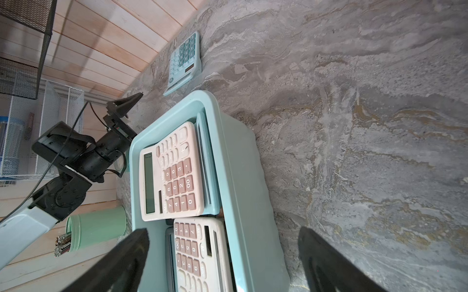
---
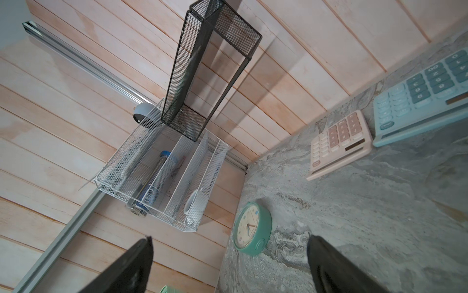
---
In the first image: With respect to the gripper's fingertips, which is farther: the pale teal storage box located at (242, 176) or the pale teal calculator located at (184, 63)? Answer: the pale teal calculator
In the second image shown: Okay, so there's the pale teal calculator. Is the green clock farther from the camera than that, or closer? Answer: farther
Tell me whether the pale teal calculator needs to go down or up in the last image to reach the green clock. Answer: down
